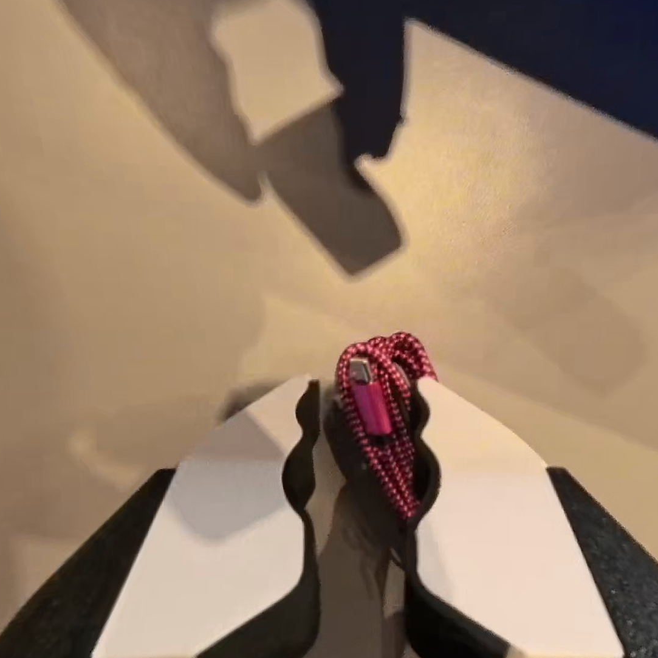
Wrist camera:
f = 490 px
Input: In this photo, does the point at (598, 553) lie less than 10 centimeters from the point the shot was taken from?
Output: yes
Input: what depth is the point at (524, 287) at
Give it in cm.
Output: About 16.3 centimeters.
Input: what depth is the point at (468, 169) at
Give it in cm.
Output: I'd estimate 16.4 centimeters.
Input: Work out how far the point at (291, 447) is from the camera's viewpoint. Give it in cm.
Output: I'd say 9.7 centimeters.
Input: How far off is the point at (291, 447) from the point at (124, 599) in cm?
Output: Somewhere around 4.0 centimeters.
